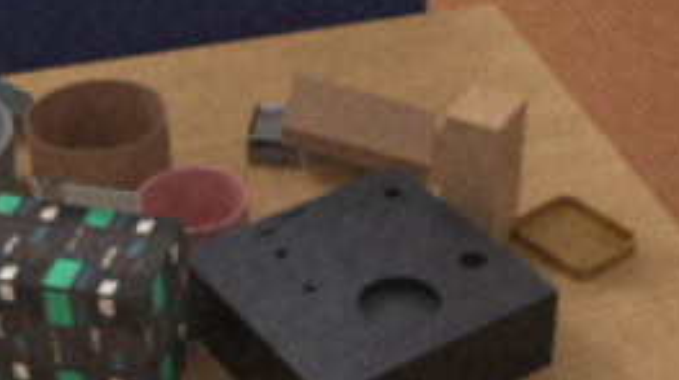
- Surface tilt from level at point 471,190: 90 deg
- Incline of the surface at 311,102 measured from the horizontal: 16 deg
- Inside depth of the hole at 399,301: 0.4 inches
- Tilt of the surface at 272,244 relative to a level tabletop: 2 deg
